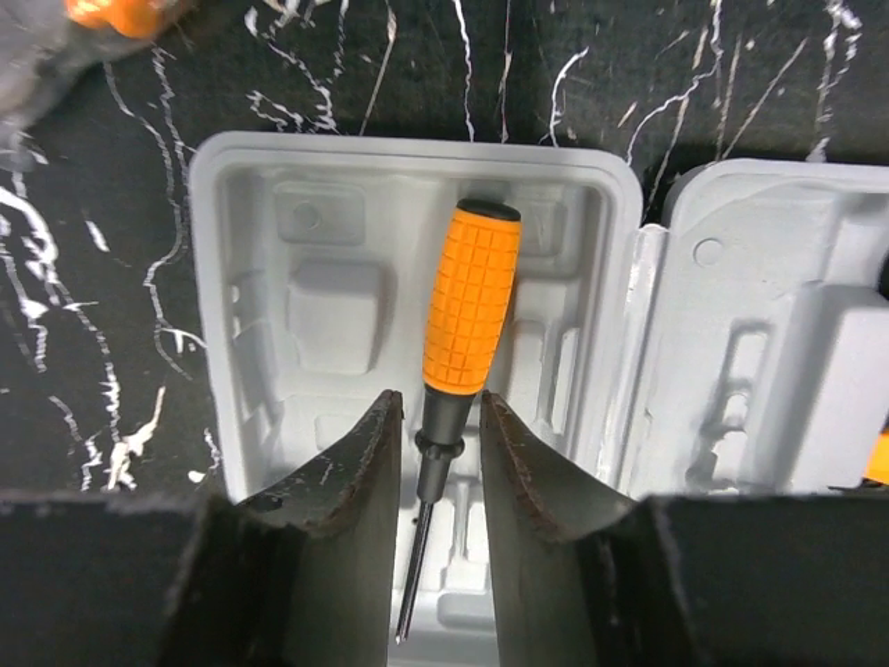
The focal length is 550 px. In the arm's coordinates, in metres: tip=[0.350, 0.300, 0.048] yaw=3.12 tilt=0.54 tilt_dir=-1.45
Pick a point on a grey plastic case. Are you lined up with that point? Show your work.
Grey plastic case: at (704, 355)
Where the gripper would land: (447, 392)
Error right in the picture ≈ 0.082 m
Error up in the picture ≈ 0.003 m
Picture right, in the arm's axes = (cos(yaw), sin(yaw)) = (cos(3.12), sin(3.12)) = (-1.000, 0.022)
Picture up, in the arm's axes = (-sin(yaw), cos(yaw)) = (-0.022, -1.000)
Move = error right × picture right + error up × picture up = 0.082 × (-1.000, 0.022) + 0.003 × (-0.022, -1.000) = (-0.082, -0.001) m
New position = tip + move = (0.350, 0.300) + (-0.082, -0.001) = (0.268, 0.299) m
Length of the move = √((-0.082)² + (-0.001)²) = 0.082 m
Lined up (within 0.02 m)? 0.082 ≥ 0.02, so no
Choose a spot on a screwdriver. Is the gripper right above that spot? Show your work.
Screwdriver: at (479, 253)
Where the gripper would land: (447, 392)
Error right in the picture ≈ 0.009 m
Error up in the picture ≈ 0.040 m
Picture right, in the arm's axes = (cos(yaw), sin(yaw)) = (cos(3.12), sin(3.12)) = (-1.000, 0.022)
Picture up, in the arm's axes = (-sin(yaw), cos(yaw)) = (-0.022, -1.000)
Move = error right × picture right + error up × picture up = 0.009 × (-1.000, 0.022) + 0.040 × (-0.022, -1.000) = (-0.010, -0.040) m
New position = tip + move = (0.350, 0.300) + (-0.010, -0.040) = (0.340, 0.260) m
Length of the move = √((-0.010)² + (-0.040)²) = 0.041 m
Lined up (within 0.02 m)? 0.041 ≥ 0.02, so no
